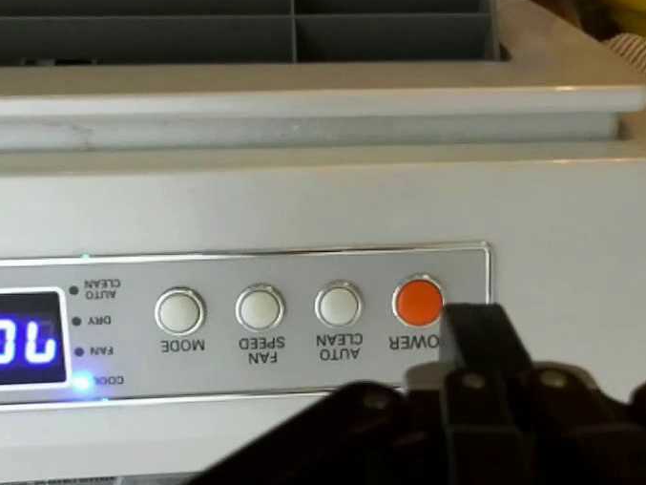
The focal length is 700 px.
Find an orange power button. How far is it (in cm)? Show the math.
Location: (417, 297)
Endpoints: (394, 301), (443, 301)
Size in pixels = 443 − 394 = 49 px
True size ≈ 1.6 cm
Distance from the camera = focal length × true size / size in pixels = 700 × 1.6 / 49 = 22.9 cm
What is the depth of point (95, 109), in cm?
22.3
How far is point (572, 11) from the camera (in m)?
0.476
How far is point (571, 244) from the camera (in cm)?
23.6
